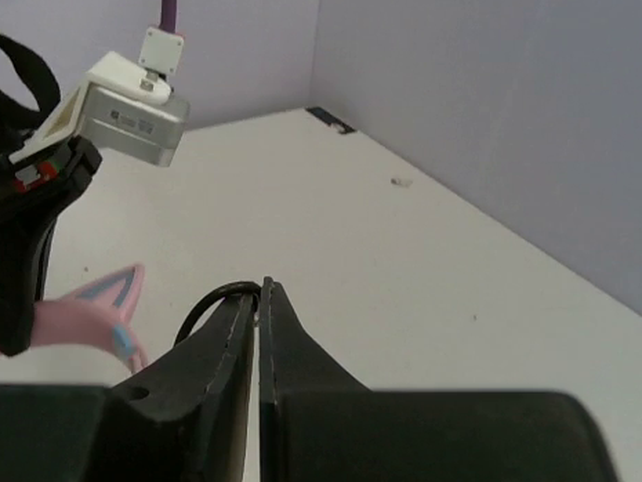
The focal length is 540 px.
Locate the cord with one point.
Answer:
[200,307]

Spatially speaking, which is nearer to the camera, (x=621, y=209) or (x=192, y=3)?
(x=621, y=209)

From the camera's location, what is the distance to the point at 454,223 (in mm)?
712

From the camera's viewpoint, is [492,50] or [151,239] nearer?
[151,239]

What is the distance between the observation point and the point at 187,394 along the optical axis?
7.3cm

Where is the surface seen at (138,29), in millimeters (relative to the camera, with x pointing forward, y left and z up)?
(729, 253, 294)

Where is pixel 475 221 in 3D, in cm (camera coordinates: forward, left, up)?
(72.0, -20.0, 2.5)

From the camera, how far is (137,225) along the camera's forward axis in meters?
0.626

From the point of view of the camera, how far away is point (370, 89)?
2.811 feet

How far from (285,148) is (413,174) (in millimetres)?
195

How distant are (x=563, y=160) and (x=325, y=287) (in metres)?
0.313

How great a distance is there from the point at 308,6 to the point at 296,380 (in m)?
0.896

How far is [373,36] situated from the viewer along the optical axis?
821 millimetres

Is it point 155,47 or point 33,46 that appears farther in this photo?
point 33,46

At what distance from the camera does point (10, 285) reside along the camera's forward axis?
0.864 feet

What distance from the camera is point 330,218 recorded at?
684 millimetres

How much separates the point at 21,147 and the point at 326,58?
0.751 meters

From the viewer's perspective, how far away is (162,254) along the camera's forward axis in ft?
1.937
